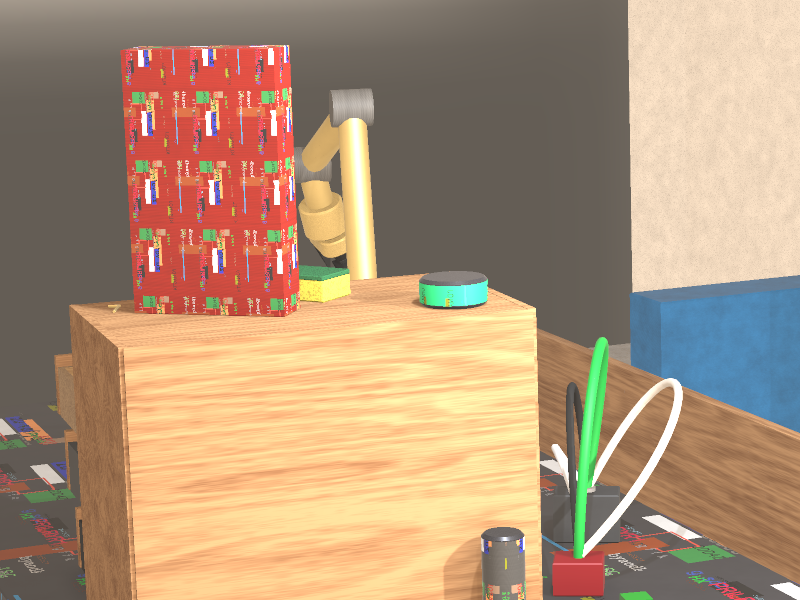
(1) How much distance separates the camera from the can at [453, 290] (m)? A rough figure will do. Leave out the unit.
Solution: 2.8
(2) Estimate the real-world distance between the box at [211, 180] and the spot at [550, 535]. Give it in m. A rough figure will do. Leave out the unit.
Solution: 0.8
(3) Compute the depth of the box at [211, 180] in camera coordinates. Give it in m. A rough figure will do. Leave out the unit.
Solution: 2.8
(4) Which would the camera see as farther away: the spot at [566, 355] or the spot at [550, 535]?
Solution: spot at [566, 355]
